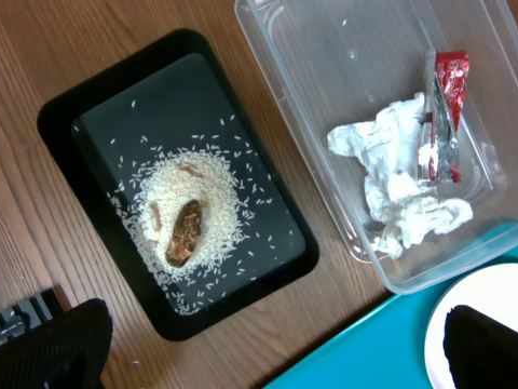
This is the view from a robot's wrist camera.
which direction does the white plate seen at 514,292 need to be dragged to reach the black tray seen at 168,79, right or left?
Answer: left
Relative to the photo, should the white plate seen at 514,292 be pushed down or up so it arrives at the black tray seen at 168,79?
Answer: up
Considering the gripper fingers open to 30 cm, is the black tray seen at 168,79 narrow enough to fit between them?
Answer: yes
